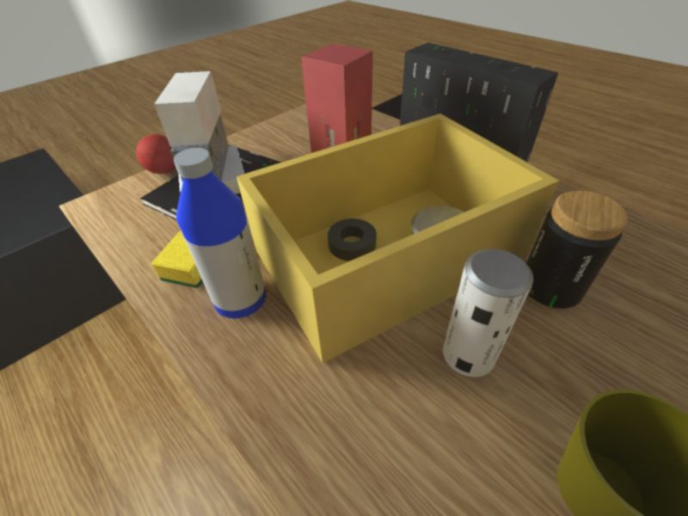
Q: Work out how far the box at 188,108 is from the camera's viewpoint.
(A) 89.0 centimetres
(B) 50.3 centimetres
(C) 28.5 centimetres
A: B
Q: Work out how far the bottle at 218,236 is from the camera's viewpoint.
(A) 145.5 centimetres
(B) 36.5 centimetres
(C) 18.3 centimetres
(D) 72.9 centimetres
A: B
Q: Work out how far the ball at 155,154 is from the camera's viewpoint.
(A) 63.4 centimetres
(B) 109.7 centimetres
A: A
Q: Work out how far the spot at 513,291 is from the camera's viewpoint.
(A) 53.7 centimetres
(B) 97.3 centimetres
(C) 16.3 centimetres
(D) 29.6 centimetres
A: D
Q: Work out how far the jar at 574,247 is from the camera's viewpoint.
(A) 37.9 centimetres
(B) 64.5 centimetres
(C) 22.3 centimetres
(D) 109.7 centimetres
A: A
Q: Work out how far the spot at 70,424 is from the camera's viewpoint.
(A) 45.7 centimetres
(B) 77.7 centimetres
(C) 224.1 centimetres
(D) 131.9 centimetres
A: D
